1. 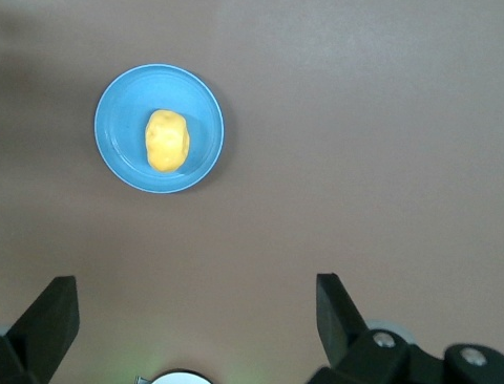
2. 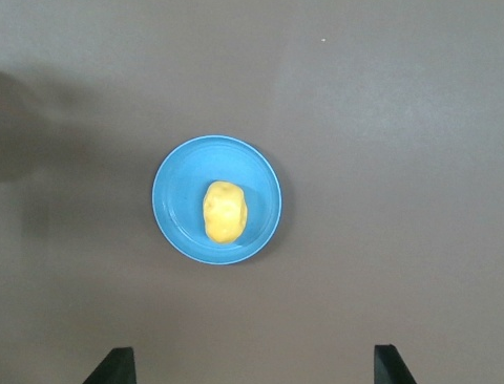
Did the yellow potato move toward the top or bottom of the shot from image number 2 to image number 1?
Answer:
top
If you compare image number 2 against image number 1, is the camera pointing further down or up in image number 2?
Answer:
up
